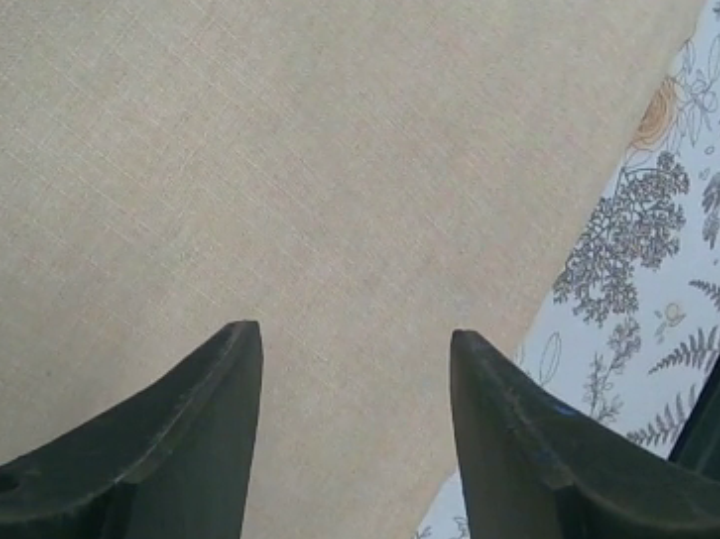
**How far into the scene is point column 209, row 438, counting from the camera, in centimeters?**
10.3

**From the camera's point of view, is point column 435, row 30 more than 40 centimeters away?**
No.

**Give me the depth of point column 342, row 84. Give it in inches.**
9.9

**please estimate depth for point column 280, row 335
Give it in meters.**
0.248

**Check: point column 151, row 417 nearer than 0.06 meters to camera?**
No.

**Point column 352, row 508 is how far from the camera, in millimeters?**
266

